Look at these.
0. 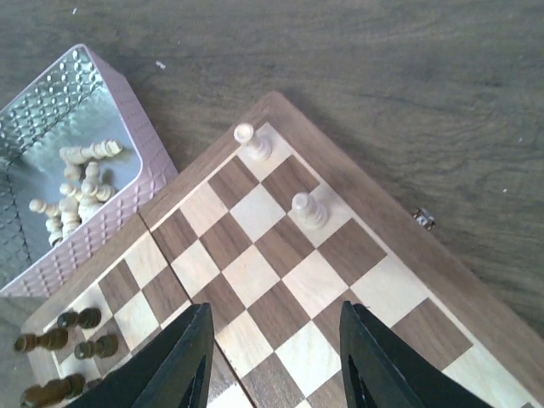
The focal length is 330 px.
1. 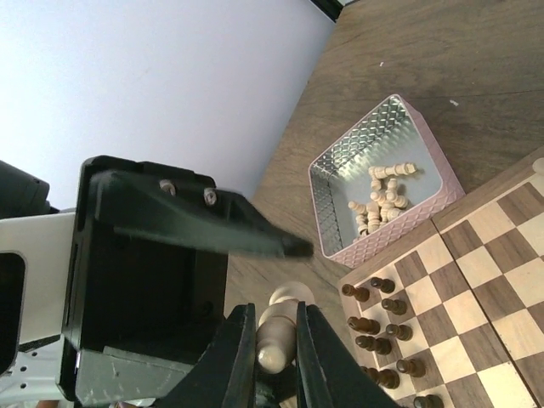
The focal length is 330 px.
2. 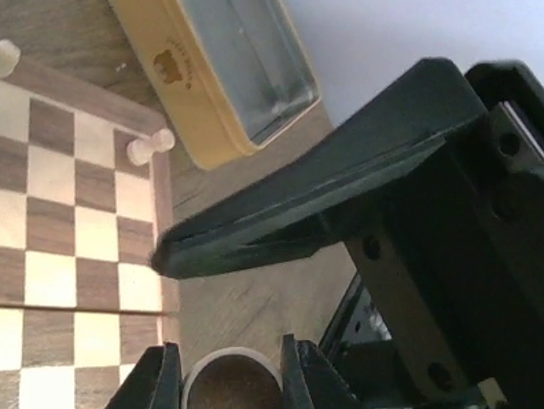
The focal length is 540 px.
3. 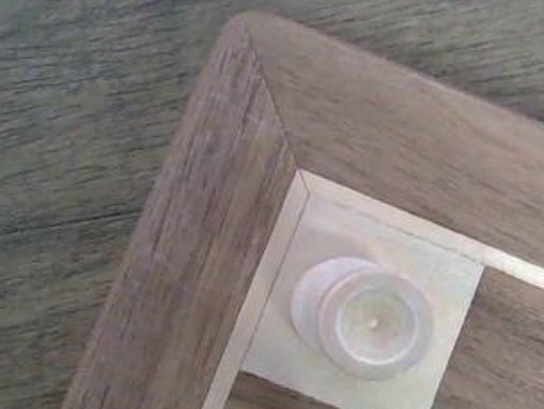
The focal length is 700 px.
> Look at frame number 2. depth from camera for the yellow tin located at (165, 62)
41.2 cm
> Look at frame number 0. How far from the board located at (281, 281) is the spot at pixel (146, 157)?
13.8 cm
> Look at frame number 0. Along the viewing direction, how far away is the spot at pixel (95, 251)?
27.7 cm
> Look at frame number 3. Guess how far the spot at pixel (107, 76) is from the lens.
13.9 cm
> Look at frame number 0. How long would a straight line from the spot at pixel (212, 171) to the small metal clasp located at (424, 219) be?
15.0 cm
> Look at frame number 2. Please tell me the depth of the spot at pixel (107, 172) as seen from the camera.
33.0 cm
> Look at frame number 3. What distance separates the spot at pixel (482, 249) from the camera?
11.2 cm
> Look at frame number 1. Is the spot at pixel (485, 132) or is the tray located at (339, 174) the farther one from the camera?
the tray located at (339, 174)
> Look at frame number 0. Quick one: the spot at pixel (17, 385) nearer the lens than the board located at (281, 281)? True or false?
false
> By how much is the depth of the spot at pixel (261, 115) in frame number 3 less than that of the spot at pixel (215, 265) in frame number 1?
5.4 cm
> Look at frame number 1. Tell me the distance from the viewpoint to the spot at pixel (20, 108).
57.8 cm
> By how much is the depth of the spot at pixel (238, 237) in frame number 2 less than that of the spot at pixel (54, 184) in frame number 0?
22.6 cm
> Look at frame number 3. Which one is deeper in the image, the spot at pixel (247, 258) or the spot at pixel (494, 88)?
the spot at pixel (494, 88)
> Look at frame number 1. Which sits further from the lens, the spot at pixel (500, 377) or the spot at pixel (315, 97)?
the spot at pixel (315, 97)
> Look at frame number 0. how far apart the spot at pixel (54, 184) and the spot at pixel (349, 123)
29.8 cm
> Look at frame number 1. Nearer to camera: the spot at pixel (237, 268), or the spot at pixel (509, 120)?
the spot at pixel (509, 120)
